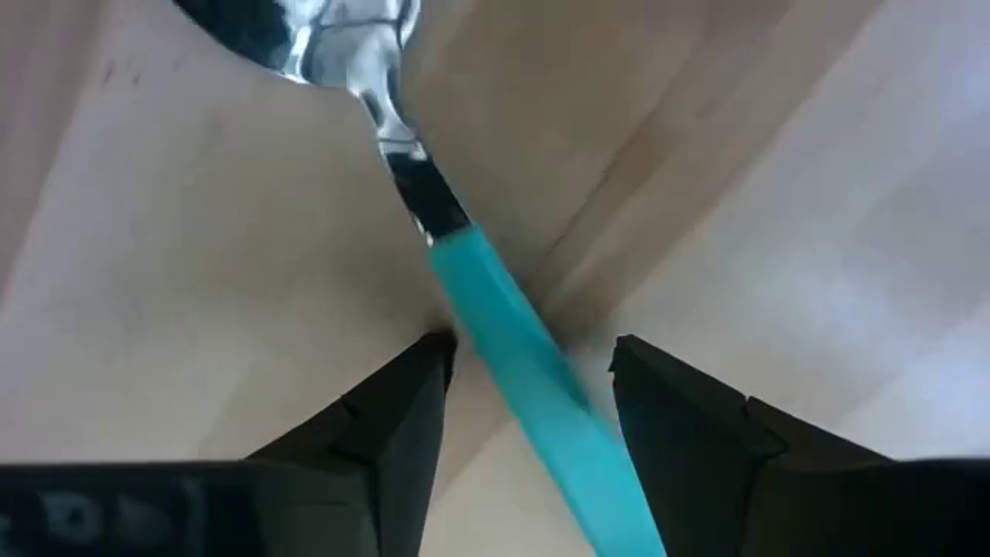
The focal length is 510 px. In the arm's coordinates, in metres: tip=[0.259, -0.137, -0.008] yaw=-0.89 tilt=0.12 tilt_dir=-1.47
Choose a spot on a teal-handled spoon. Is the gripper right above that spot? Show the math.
Teal-handled spoon: at (463, 294)
Spot straight below the gripper: (541, 365)
Gap right in the picture ≈ -0.016 m
Gap up in the picture ≈ 0.017 m
Picture right, in the arm's axes = (cos(yaw), sin(yaw)) = (cos(-0.89), sin(-0.89)) = (0.629, -0.777)
Picture up, in the arm's axes = (-sin(yaw), cos(yaw)) = (0.777, 0.629)
Move = gap right × picture right + gap up × picture up = -0.016 × (0.629, -0.777) + 0.017 × (0.777, 0.629) = (0.003, 0.023) m
Target = tip + move = (0.259, -0.137) + (0.003, 0.023) = (0.262, -0.114) m
Distance to move = √(0.003² + 0.023²) = 0.023 m
Lined up (within 0.02 m)? 0.023 ≥ 0.02, so no
